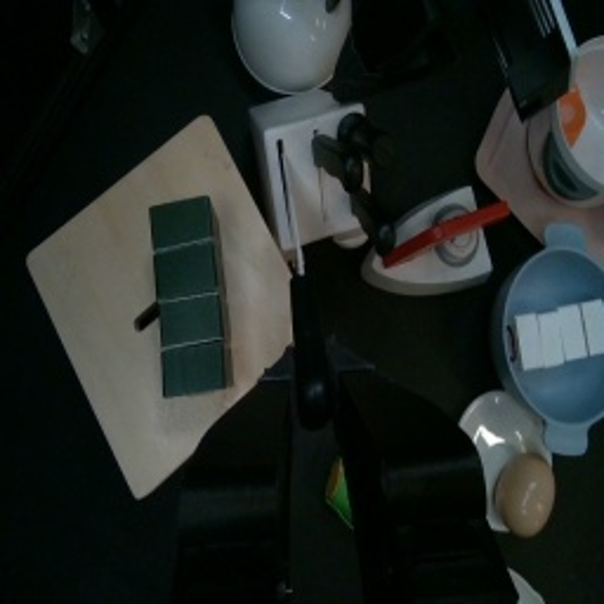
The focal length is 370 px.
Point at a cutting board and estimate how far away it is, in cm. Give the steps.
Position in the image: (104, 260)
Edge pixels: (70, 357), (279, 253)
Span in the image = √((279 − 70)² + (357 − 253)²) = 233 px
Physical span ≈ 14.7 cm
Distance from the camera = focal length × physical span / span in the image = 370 × 14.7 / 233 = 23.3 cm
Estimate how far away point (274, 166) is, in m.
0.247
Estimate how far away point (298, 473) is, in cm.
34.6
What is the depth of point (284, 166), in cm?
24.6
